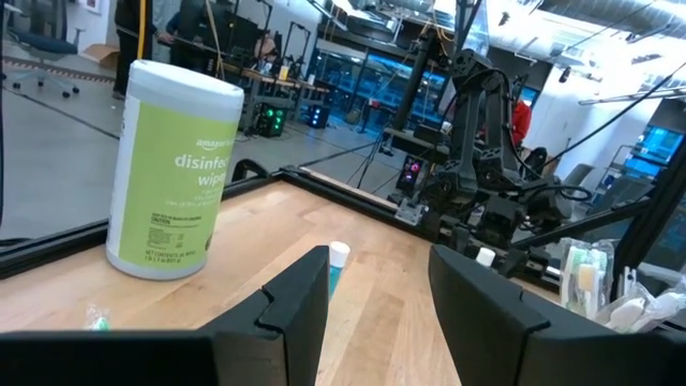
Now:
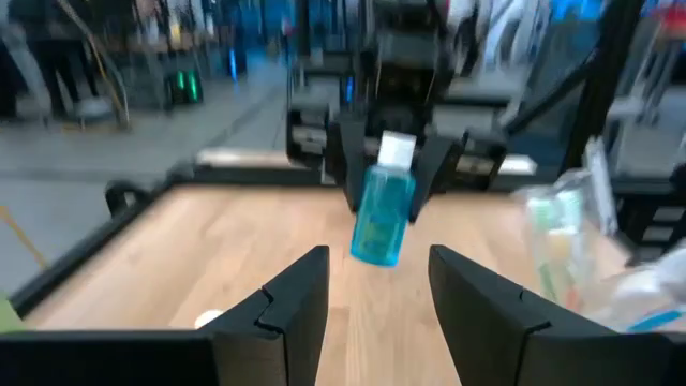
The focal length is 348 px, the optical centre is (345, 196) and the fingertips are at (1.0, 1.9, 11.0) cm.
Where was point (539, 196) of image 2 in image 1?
[578, 246]
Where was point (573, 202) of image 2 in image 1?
[604, 257]
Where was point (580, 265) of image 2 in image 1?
[595, 297]
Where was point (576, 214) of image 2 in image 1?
[603, 264]
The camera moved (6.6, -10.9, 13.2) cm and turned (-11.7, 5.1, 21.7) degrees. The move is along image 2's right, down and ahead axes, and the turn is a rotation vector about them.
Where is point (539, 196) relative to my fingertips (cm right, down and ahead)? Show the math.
Match in image 1: (578, 246)
Lens distortion: small
Corrected for the turn = (578, 246) rotated by (11.7, -5.1, -21.7) degrees = (528, 95)
Disparity in y = 95 - 196 = -101 px
Pixels from centre = 95 - 196 = -101 px
Depth = (focal length × move down - pixels from centre × move ahead) / disparity = (348 × (-10.9) - (-101) × 13.2) / (-101) = (-3793.2 - (-1333.2)) / (-101) = -2460 / (-101) = 24.4 cm
Right of the camera = (x - centre x) × depth / focal length = (539 - 345) × 24.4 / 348 = 13.6 cm
Down from the camera = (y - centre y) × depth / focal length = (196 - 196) × 24.4 / 348 = 0.0 cm
Offset = (right, down, depth) - fingertips = (13.6, 0.0, 24.4) - (1.0, 1.9, 11.0) = (12.6, -1.9, 13.4) cm
Between the fingers? no
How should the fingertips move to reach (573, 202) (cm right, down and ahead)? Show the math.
Match in image 1: (604, 257)
Lens distortion: small
Corrected for the turn = (604, 257) rotated by (11.7, -5.1, -21.7) degrees = (553, 96)
Disparity in y = 96 - 202 = -106 px
Pixels from centre = 96 - 196 = -100 px
Depth = (focal length × move down - pixels from centre × move ahead) / disparity = (348 × (-10.9) - (-100) × 13.2) / (-106) = (-3793.2 - (-1320)) / (-106) = -2473.2 / (-106) = 23.3 cm
Right of the camera ≈ 15.5 cm
Down from the camera ≈ 0.4 cm
Offset = (right, down, depth) - fingertips = (15.5, 0.4, 23.3) - (1.0, 1.9, 11.0) = (14.5, -1.5, 12.3) cm
Between the fingers? no
